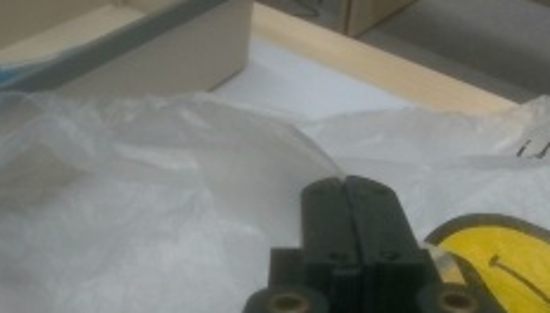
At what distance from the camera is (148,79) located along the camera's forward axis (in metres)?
0.354

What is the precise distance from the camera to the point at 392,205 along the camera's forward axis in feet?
0.326

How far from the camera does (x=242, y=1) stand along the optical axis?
1.319 ft

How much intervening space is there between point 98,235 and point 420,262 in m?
0.246

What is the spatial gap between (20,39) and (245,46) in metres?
0.201

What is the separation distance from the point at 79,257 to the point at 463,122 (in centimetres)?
25.0

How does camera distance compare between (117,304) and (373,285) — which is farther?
(117,304)

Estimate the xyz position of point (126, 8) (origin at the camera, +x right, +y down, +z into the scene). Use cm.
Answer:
(-14.6, -14.6, 52.5)

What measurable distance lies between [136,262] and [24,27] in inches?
11.34

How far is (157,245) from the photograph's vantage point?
11.35 inches

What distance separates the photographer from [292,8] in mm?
2106

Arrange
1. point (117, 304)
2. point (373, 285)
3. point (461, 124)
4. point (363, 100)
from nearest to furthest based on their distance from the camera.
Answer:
point (373, 285)
point (117, 304)
point (461, 124)
point (363, 100)

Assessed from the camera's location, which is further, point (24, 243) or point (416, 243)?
point (24, 243)

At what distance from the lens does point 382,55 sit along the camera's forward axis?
19.47 inches

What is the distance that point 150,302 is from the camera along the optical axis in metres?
0.266

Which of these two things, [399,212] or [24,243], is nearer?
[399,212]

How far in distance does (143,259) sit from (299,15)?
1.893m

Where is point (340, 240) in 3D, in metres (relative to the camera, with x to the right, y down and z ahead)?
(0.011, 0.014, 0.086)

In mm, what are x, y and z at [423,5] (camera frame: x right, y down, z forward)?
(642, -648, 2235)

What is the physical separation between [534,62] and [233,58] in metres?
1.842

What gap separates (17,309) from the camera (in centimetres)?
26.4

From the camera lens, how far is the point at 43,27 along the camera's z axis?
48.1cm

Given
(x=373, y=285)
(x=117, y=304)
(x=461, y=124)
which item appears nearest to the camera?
(x=373, y=285)
